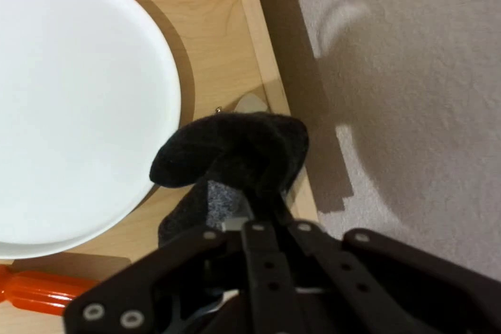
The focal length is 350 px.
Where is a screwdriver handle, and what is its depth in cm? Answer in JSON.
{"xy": [41, 290], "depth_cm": 25.9}
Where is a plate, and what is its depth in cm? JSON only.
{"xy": [41, 119], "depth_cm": 30.5}
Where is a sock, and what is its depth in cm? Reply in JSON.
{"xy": [239, 151], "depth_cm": 15.7}
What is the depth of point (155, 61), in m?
0.320
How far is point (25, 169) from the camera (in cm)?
29.6
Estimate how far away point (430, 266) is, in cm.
10.5
